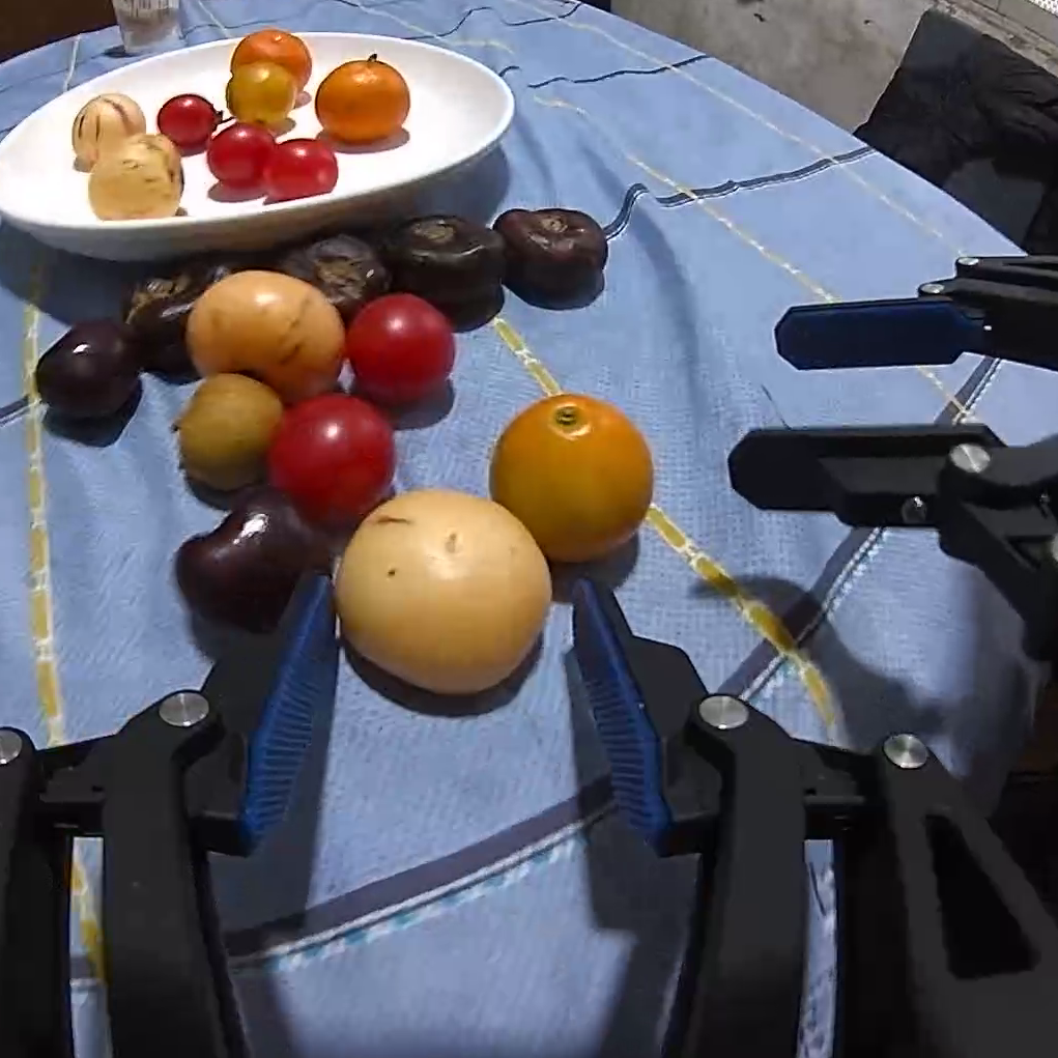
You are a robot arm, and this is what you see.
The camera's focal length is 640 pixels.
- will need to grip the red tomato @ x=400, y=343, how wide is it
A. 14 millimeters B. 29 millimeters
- B.
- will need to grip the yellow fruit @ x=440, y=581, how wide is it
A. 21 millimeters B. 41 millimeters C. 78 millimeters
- B.
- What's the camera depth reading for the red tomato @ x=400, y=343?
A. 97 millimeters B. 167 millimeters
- B.
